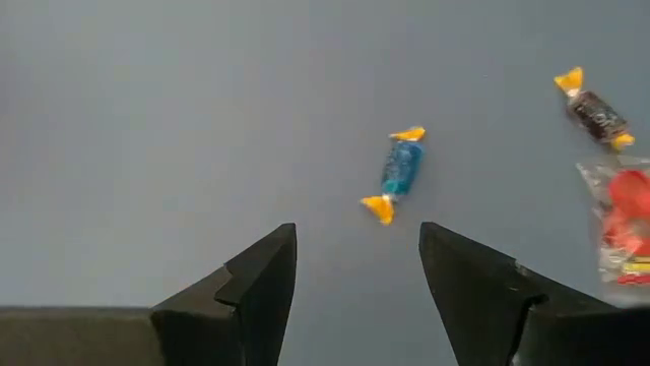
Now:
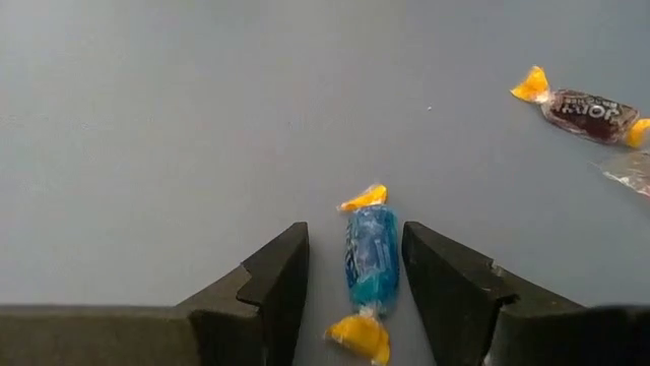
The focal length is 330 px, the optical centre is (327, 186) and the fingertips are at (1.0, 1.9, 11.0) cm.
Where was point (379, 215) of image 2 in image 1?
[412, 148]
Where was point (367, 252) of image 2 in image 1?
[397, 168]
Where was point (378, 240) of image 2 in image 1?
[405, 163]
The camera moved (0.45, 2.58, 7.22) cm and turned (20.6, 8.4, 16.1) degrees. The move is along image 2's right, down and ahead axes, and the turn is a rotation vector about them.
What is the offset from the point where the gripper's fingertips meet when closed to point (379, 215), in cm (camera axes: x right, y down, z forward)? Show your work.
In image 1: (412, 148)
Lens distortion: small
Without the rotation = (412, 148) rotated by (-20.6, -8.4, -16.1) degrees = (366, 251)
Parallax in y = 251 − 215 = 36 px
Pixels from centre = 251 − 186 = 65 px
Depth = (focal length × move down − pixels from centre × move ahead) ÷ parallax = (330 × 2.58 − 65 × 7.22) ÷ 36 = (851.4 − 469.3) ÷ 36 = 382.1 ÷ 36 = 10.6 cm
Right of the camera = (x − centre x) × depth ÷ focal length = (379 − 327) × 10.6 ÷ 330 = 1.7 cm
Down from the camera = (y − centre y) × depth ÷ focal length = (215 − 186) × 10.6 ÷ 330 = 0.9 cm
Offset = (right, down, depth) − fingertips = (1.7, 0.9, 10.6) − (1.0, 1.9, 11.0) = (0.7, -1.0, -0.4) cm
If I closed now, would that point be between the fingertips? maybe
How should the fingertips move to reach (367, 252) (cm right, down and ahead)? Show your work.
In image 1: (397, 168)
Lens distortion: small
Without the rotation = (397, 168) rotated by (-20.6, -8.4, -16.1) degrees = (359, 275)
Parallax in y = 275 − 252 = 23 px
Pixels from centre = 275 − 186 = 89 px
Depth = (focal length × move down − pixels from centre × move ahead) ÷ parallax = (330 × 2.58 − 89 × 7.22) ÷ 23 = (851.4 − 642.58) ÷ 23 = 208.82 ÷ 23 = 9.1 cm
Right of the camera = (x − centre x) × depth ÷ focal length = (367 − 327) × 9.1 ÷ 330 = 1.1 cm
Down from the camera = (y − centre y) × depth ÷ focal length = (252 − 186) × 9.1 ÷ 330 = 1.8 cm
Offset = (right, down, depth) − fingertips = (1.1, 1.8, 9.1) − (1.0, 1.9, 11.0) = (0.1, -0.1, -1.9) cm
If I closed now, would that point be between the fingertips? yes
